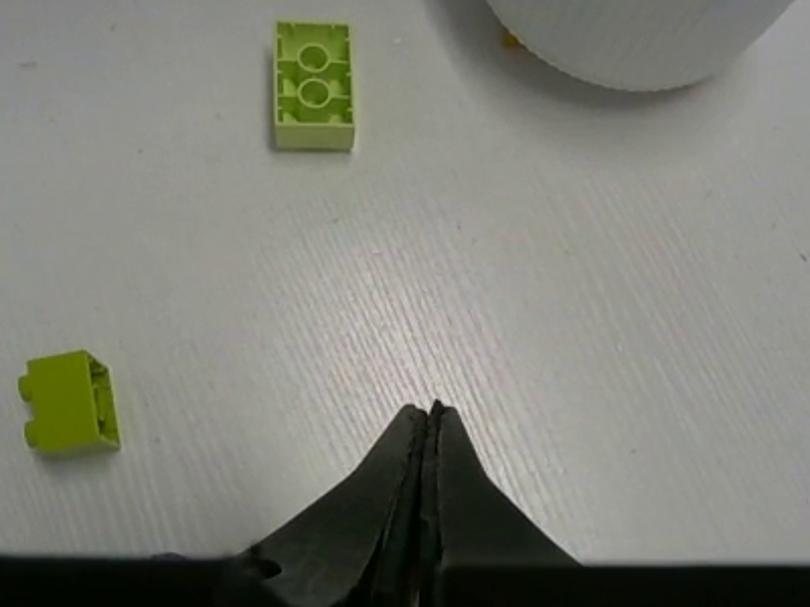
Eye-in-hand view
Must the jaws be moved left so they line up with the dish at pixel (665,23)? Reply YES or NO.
NO
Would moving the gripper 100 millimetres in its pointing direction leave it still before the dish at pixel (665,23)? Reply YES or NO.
YES
